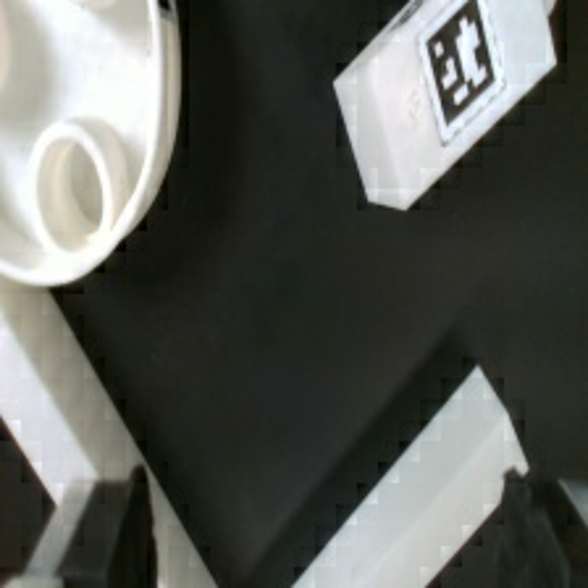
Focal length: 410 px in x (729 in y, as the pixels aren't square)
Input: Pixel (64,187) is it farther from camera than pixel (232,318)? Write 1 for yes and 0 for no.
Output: 0
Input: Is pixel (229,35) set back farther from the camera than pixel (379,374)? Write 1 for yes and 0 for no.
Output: 0
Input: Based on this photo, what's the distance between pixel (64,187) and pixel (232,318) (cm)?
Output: 7.9
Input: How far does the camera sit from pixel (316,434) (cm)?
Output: 21.6
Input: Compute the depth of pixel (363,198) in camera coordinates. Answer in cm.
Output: 19.6
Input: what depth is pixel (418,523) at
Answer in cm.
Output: 19.3
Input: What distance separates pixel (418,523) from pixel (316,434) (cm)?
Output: 5.5
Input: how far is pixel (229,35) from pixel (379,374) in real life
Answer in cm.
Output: 11.6
